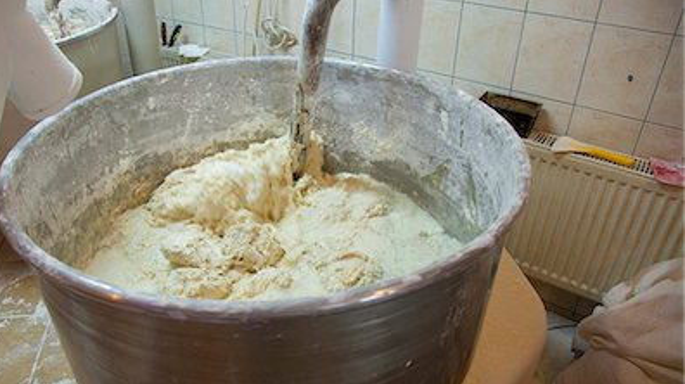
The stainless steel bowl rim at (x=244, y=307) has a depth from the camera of 85 cm.
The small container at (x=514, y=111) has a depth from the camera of 172 cm.
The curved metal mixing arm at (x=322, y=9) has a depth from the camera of 131 cm.
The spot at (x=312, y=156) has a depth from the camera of 154 cm.
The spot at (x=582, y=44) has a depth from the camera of 161 cm.
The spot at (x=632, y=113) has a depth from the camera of 162 cm.
